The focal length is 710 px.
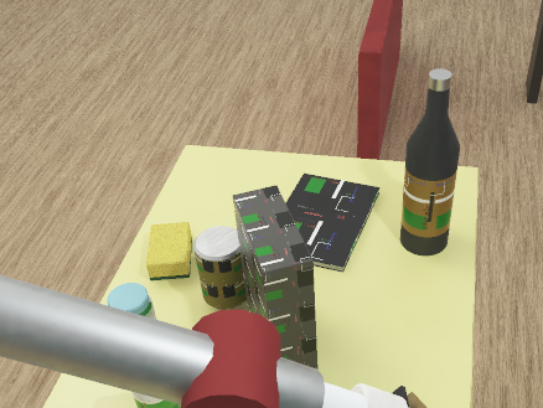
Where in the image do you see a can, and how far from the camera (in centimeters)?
[220, 267], 99.7 centimeters

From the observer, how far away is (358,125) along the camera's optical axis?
2.34m

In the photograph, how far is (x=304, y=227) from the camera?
1174 mm

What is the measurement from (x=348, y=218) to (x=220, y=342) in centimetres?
66.7

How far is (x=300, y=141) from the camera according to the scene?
2595 millimetres

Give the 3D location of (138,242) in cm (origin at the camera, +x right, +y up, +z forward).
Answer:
(-22.5, -6.5, 119.1)

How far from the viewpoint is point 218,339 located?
0.55 metres

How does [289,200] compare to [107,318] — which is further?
[289,200]

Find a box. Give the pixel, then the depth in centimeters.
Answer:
[278, 270], 82.1 centimeters

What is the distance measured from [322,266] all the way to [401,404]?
499 millimetres

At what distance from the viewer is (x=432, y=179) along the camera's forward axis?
102.1cm

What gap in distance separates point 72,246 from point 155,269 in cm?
122.3

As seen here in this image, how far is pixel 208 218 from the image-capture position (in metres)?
1.23

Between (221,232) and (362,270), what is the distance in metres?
0.24

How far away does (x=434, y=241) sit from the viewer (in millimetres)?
1098

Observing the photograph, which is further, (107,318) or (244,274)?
(244,274)

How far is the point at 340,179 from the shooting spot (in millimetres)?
1286

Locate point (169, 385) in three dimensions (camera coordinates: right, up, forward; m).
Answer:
(-0.077, -0.137, 0.526)

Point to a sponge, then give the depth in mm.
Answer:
[169, 251], 1116 mm

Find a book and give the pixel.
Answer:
(331, 217)
